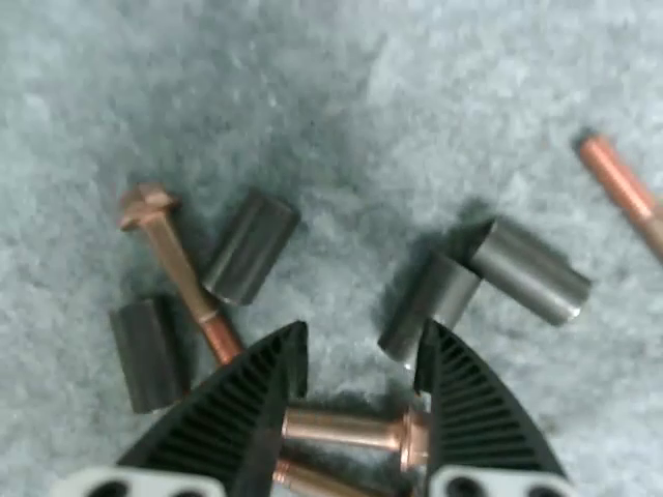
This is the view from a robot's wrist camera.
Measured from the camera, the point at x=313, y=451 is 15 cm away.
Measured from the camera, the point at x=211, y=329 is 15 cm away.
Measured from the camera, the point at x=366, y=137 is 15 cm away.
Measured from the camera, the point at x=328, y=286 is 15 cm away.
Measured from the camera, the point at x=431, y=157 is 15 cm away.
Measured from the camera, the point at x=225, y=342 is 15 cm away.
